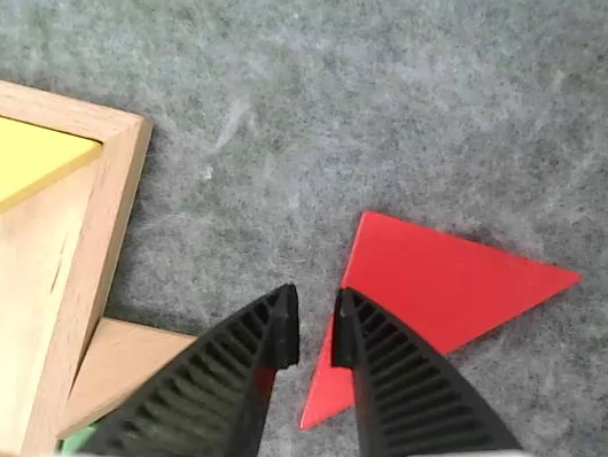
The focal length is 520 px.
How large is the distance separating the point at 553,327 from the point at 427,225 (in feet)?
0.164

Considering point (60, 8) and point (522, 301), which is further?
point (60, 8)

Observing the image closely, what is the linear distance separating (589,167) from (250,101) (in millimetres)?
109

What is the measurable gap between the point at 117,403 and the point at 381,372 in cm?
9.3

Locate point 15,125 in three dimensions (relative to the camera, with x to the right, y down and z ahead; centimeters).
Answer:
(-8.6, -3.1, 16.0)

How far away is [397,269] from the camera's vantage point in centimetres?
15.3

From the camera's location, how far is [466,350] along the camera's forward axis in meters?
0.158

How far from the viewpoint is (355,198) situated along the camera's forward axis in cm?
16.3

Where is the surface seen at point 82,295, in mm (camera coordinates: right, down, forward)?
(-65, 20, 157)

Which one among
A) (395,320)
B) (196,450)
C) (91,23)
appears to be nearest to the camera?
(196,450)

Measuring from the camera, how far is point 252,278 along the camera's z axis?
16.4 centimetres

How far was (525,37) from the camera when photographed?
16.2cm

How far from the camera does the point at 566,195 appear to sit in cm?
15.8

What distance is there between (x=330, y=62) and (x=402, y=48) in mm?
23

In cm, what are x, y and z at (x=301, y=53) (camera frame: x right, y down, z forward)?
(-0.1, -5.6, 16.6)

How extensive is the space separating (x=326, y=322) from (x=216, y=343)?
60mm

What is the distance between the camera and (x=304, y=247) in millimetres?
163

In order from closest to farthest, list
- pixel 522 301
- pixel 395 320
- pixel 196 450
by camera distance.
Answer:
pixel 196 450 < pixel 395 320 < pixel 522 301

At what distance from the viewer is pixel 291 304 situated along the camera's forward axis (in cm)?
13.0

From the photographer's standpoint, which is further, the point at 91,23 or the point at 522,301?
the point at 91,23

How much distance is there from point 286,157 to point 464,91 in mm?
61

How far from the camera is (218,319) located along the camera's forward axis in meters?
0.164
